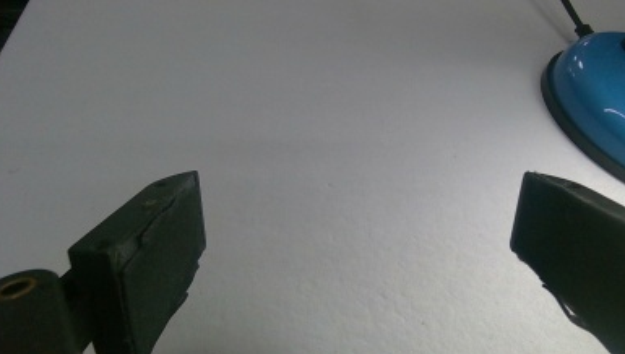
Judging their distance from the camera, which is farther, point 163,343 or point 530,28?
point 530,28

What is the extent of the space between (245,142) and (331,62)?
0.09m

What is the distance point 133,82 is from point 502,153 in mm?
206

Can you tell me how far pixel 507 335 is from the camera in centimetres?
13.5

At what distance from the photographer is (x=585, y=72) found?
216 millimetres

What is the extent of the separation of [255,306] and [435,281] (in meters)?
0.07

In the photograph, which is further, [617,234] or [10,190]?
[10,190]

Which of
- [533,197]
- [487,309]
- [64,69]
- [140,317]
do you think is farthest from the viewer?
[64,69]

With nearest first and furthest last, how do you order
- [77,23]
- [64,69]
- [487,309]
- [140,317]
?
[140,317], [487,309], [64,69], [77,23]

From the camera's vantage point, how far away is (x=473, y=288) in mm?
145

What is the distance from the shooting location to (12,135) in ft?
0.52

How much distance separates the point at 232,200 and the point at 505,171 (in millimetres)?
144

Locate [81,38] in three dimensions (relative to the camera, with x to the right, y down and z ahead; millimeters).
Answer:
(-132, -80, 205)

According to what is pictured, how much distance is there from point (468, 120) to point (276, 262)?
0.14 m

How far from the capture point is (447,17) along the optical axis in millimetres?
279

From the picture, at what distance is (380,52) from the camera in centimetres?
23.7

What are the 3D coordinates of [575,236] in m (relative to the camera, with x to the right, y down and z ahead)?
(0.057, 0.013, 0.074)

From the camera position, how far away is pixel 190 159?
0.17 m

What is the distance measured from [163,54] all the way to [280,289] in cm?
15.4

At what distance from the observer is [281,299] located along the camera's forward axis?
132 mm

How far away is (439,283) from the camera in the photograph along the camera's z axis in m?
0.14

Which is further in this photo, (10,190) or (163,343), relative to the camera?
(10,190)

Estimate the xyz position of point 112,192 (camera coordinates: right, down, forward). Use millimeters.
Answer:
(-84, 7, 149)
